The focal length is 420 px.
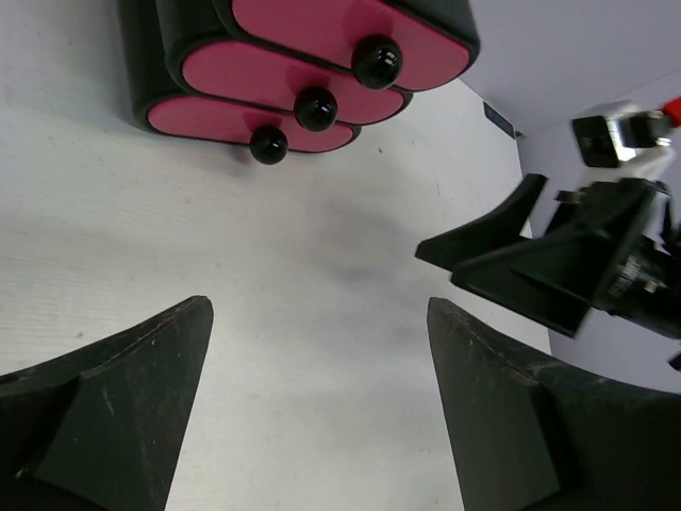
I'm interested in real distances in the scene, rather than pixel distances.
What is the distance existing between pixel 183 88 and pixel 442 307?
0.212 meters

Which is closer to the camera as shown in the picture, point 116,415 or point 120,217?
point 116,415

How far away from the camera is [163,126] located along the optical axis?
0.293 metres

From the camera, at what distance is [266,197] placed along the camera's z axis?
0.363 meters

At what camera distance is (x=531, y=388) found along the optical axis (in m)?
0.073

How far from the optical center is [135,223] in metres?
0.283

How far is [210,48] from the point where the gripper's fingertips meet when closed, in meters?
0.163

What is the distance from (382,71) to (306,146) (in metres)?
0.147

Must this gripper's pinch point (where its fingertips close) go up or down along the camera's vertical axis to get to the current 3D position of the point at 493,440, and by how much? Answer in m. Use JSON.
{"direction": "down", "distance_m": 0.023}

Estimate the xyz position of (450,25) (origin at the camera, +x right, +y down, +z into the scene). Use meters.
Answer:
(0.071, -0.141, 0.249)

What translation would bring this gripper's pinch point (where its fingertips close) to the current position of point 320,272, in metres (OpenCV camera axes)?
(-0.005, -0.005, 0.235)

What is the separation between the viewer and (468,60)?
28.4 centimetres

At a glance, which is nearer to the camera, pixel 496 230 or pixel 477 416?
pixel 477 416

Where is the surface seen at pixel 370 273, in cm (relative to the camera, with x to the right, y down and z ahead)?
(3.9, 1.4, 42.9)

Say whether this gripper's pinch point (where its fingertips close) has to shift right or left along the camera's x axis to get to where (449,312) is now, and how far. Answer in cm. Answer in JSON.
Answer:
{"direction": "right", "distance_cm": 4.1}

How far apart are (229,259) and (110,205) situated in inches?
3.57

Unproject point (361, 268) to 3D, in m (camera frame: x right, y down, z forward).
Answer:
(0.029, 0.009, 0.421)

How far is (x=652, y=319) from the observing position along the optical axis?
292 mm

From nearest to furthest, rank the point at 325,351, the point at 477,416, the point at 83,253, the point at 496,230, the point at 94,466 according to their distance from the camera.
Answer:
1. the point at 94,466
2. the point at 477,416
3. the point at 83,253
4. the point at 496,230
5. the point at 325,351

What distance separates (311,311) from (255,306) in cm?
5.6

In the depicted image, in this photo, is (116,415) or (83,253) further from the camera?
(83,253)

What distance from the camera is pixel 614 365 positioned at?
25.67 inches

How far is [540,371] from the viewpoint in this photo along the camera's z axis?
0.267ft

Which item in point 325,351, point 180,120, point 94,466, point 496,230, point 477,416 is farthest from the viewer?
point 325,351

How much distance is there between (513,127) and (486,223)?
553 millimetres

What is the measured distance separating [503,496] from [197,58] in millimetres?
243

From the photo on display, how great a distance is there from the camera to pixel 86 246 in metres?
0.259
